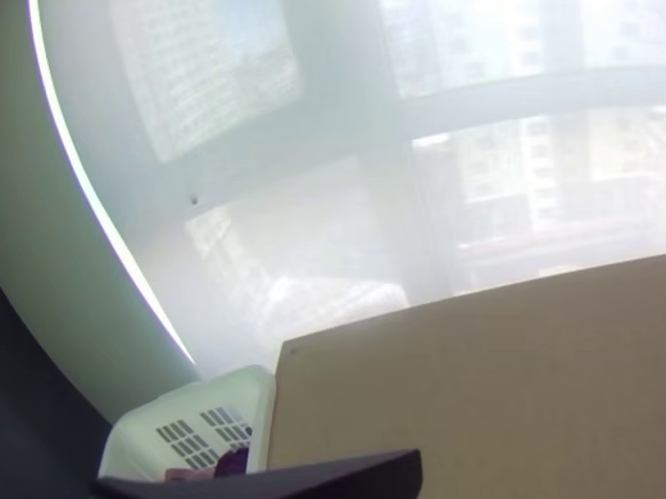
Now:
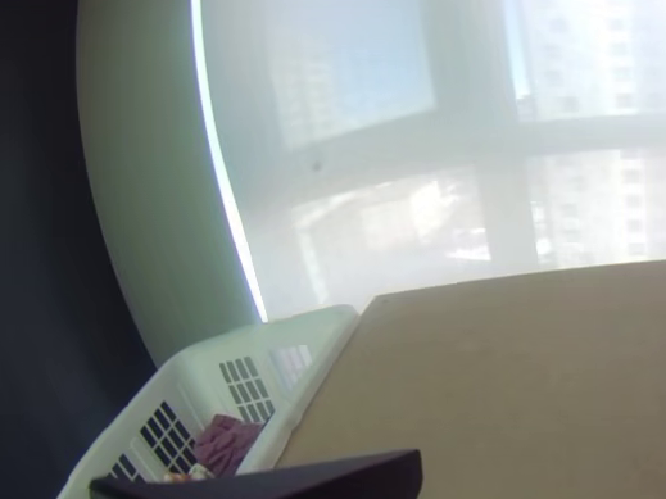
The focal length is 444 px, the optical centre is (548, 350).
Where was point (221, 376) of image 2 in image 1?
[161, 439]
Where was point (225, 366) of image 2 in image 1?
[162, 430]
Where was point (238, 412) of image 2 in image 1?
[185, 463]
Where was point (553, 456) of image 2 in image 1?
out of view
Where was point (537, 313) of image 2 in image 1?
[446, 374]
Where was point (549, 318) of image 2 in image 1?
[459, 381]
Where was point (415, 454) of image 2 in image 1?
on the gripper
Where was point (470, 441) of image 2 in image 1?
out of view
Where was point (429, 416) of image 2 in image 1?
out of view
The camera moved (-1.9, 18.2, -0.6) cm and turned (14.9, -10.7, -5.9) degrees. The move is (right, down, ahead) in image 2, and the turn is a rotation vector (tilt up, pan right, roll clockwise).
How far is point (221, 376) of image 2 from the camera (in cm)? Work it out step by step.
In image 1: (161, 439)
Lens distortion: too large to triangulate
Depth ≈ 57.5 cm
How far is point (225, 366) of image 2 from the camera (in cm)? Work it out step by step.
In image 1: (162, 430)
Lens distortion: too large to triangulate
Depth ≈ 56.9 cm
